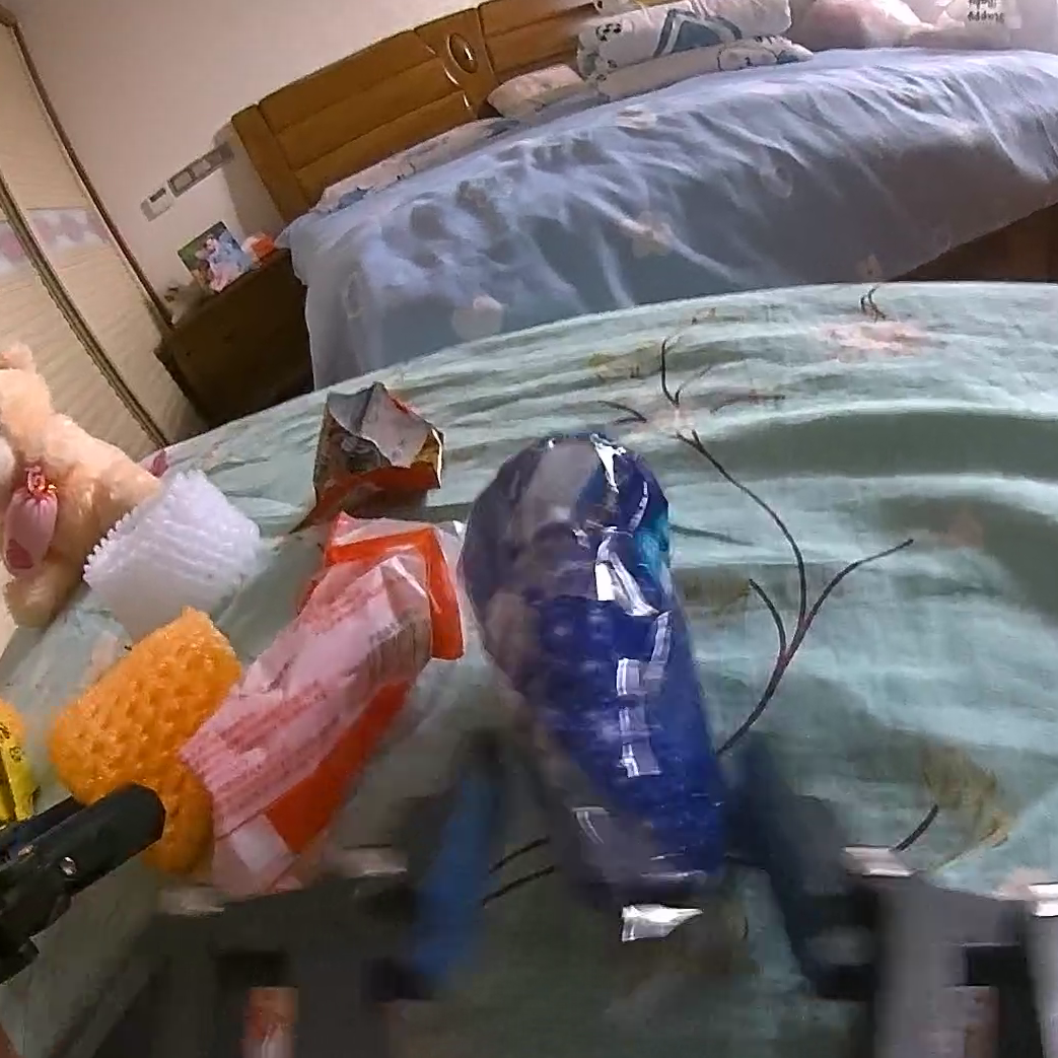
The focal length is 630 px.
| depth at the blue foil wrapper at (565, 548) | 11.8 cm |
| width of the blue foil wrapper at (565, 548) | 3.3 cm |
